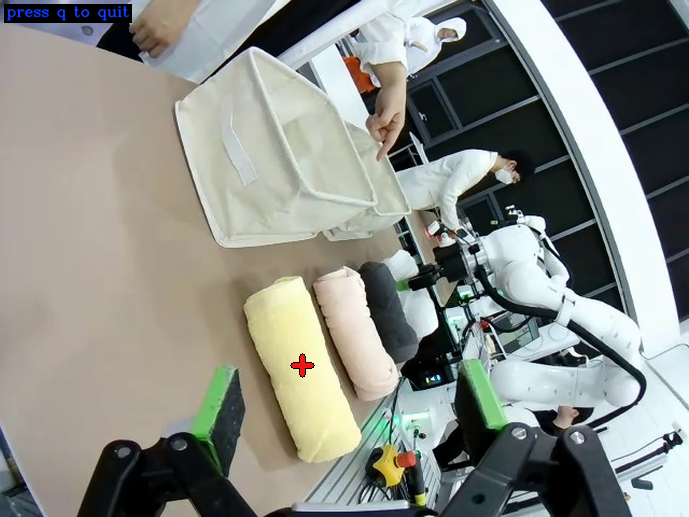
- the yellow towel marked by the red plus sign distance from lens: 42.4 cm.
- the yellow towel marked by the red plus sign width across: 7.5 cm.
